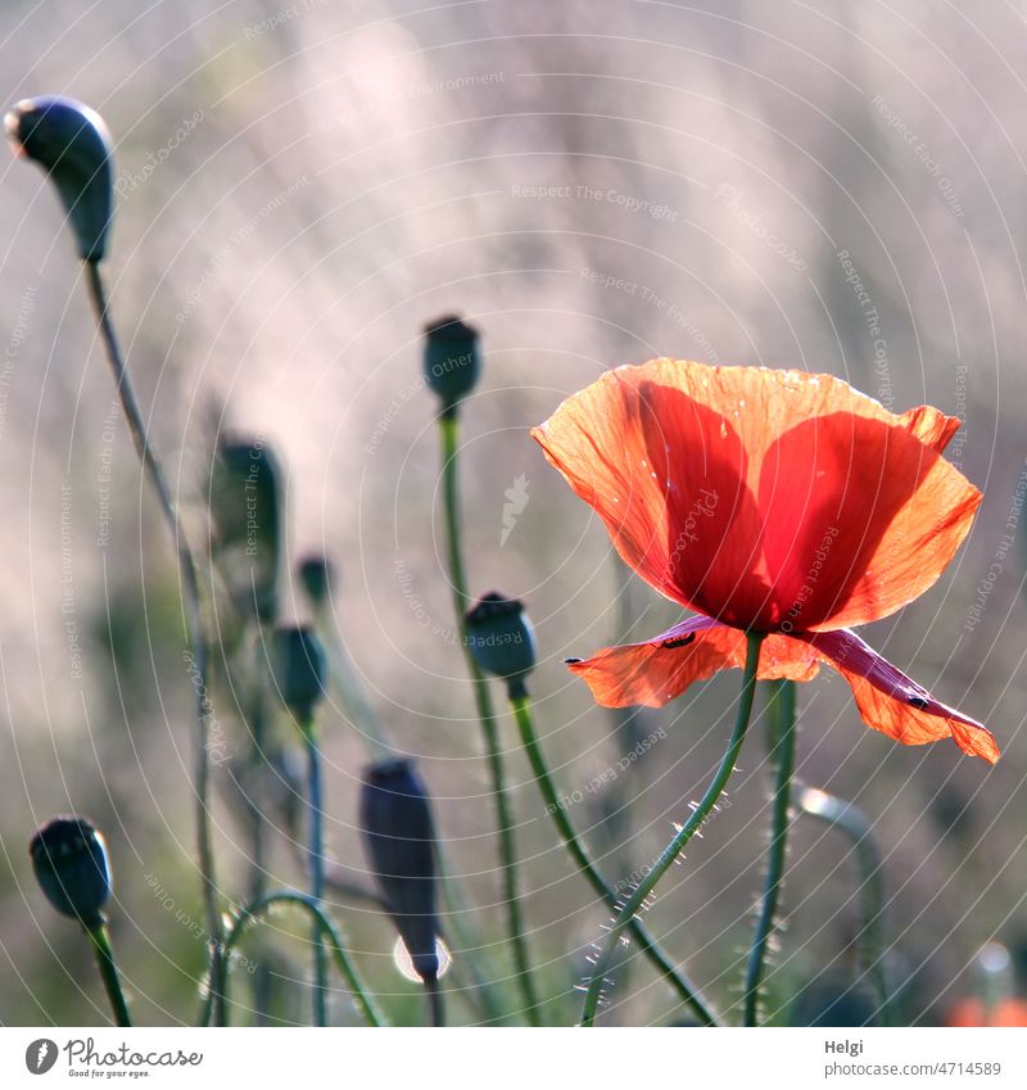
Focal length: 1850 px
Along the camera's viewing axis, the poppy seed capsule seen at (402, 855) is 0.207 meters out.
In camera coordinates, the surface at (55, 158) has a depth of 0.215 meters.
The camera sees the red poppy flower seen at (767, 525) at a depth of 0.191 meters.
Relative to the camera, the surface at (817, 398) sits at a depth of 0.186 meters.
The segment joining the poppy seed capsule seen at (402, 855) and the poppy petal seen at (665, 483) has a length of 0.052 meters.
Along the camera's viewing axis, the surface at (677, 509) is 0.193 meters out.
